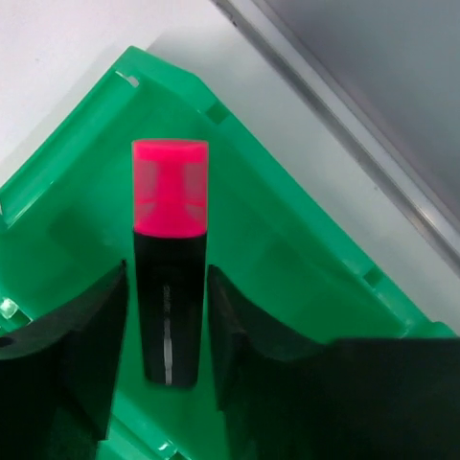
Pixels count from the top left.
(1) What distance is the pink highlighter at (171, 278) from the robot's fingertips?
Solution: 1.1 cm, roughly.
